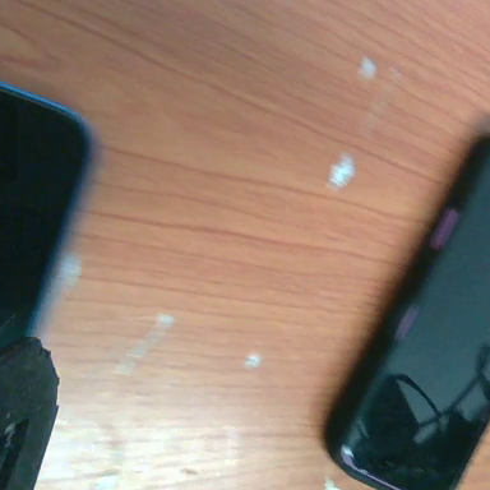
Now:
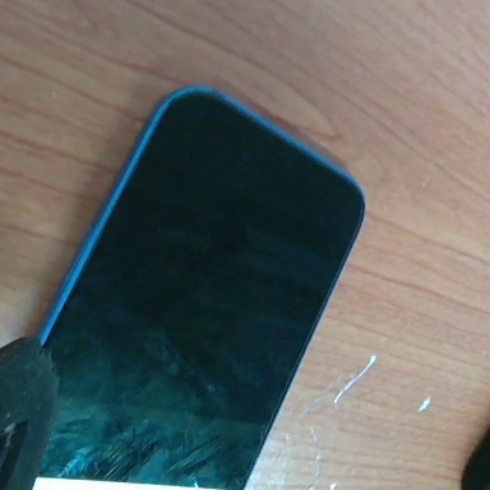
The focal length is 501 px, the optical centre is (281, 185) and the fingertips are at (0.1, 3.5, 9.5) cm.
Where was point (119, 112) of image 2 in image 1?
out of view
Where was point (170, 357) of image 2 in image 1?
out of view
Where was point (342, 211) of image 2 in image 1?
[59, 148]
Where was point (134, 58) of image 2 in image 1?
out of view
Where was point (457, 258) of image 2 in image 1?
[262, 191]
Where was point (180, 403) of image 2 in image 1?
out of view
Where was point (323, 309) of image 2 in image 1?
[56, 268]
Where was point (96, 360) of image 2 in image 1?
out of view
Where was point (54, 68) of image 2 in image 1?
out of view
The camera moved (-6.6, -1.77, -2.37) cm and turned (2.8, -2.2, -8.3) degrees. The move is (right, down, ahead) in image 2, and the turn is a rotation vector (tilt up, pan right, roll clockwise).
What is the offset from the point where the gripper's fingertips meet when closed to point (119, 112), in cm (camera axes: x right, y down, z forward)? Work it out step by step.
Match in image 1: out of view, so can't triangulate
Depth by eye ≈ 12.1 cm
Right of the camera = (x - centre x) × depth / focal length = (119 - 281) × 12.1 / 501 = -3.9 cm
Down from the camera = (y - centre y) × depth / focal length = (112 - 185) × 12.1 / 501 = -1.8 cm
Offset = (right, down, depth) - fingertips = (-3.9, -1.8, 12.1) - (0.1, 3.5, 9.5) = (-4.0, -5.3, 2.6) cm
Would the fingertips close on that exact spot? no
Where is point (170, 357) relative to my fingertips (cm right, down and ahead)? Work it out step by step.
Match in image 1: out of view, so can't triangulate
Depth by eye ≈ 12.8 cm
Right of the camera = (x - centre x) × depth / focal length = (170 - 281) × 12.8 / 501 = -2.8 cm
Down from the camera = (y - centre y) × depth / focal length = (357 - 185) × 12.8 / 501 = 4.4 cm
Offset = (right, down, depth) - fingertips = (-2.8, 4.4, 12.8) - (0.1, 3.5, 9.5) = (-2.9, 0.9, 3.3) cm
Would the fingertips close on that exact spot? no
